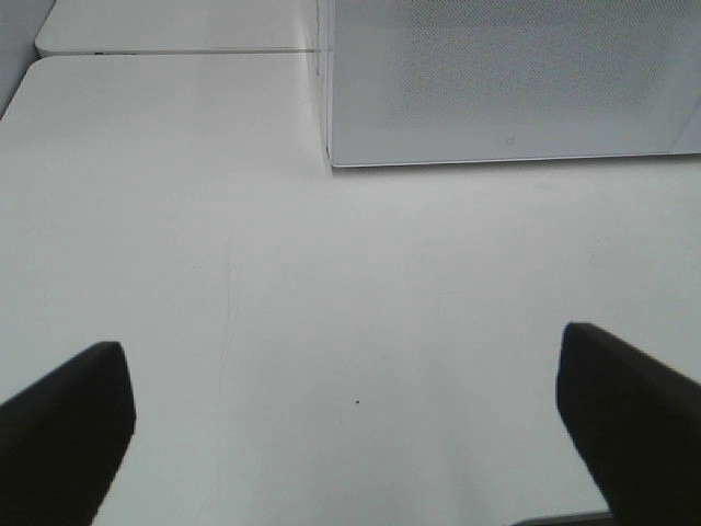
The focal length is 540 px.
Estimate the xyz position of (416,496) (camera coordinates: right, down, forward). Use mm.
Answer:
(42, 160, 339)

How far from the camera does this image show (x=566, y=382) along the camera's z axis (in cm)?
11.8

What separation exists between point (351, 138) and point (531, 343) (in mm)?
236

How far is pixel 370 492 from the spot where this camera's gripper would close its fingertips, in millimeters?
253

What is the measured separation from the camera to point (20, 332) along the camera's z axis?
1.344 feet

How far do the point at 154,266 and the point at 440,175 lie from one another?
0.929 ft

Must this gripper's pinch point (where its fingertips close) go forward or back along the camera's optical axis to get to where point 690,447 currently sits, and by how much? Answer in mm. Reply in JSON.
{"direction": "back", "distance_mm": 41}

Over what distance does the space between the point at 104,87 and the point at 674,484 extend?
677 millimetres

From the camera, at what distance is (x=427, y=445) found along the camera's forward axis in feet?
1.183

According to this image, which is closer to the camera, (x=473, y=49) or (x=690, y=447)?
(x=690, y=447)

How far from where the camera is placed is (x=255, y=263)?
46.1cm

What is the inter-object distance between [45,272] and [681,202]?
57.9 cm

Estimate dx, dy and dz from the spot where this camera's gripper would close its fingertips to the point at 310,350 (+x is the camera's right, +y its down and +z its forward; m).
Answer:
(-0.028, 0.052, 0.285)

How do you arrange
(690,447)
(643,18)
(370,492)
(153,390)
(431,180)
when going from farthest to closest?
(431,180) → (643,18) → (153,390) → (370,492) → (690,447)

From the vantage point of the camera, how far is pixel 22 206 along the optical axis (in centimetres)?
49.9

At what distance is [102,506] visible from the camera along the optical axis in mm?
329

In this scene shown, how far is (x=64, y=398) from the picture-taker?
9.4 cm

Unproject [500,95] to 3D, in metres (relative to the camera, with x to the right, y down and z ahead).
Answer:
(0.135, -0.127, 0.483)

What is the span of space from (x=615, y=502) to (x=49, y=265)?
46.2 centimetres

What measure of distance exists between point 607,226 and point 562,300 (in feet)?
0.350

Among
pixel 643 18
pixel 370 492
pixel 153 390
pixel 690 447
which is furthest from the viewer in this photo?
pixel 643 18

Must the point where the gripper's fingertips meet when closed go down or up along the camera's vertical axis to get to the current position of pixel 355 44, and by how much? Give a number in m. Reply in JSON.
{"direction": "up", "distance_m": 0.185}

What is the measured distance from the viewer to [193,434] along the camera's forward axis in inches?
14.22

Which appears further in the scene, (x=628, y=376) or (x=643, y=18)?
(x=643, y=18)

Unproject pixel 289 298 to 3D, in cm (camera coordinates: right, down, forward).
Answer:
(-4.8, 4.8, 43.8)

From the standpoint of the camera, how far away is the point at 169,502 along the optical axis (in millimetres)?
332

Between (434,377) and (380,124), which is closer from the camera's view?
(434,377)
